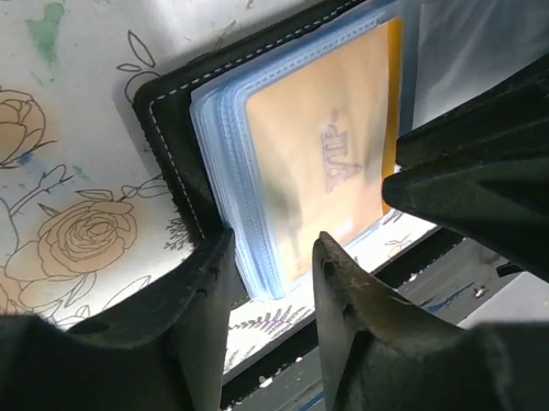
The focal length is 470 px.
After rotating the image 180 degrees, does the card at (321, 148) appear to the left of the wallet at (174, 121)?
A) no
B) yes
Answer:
B) yes
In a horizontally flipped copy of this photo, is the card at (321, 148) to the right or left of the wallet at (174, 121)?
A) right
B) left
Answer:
B) left
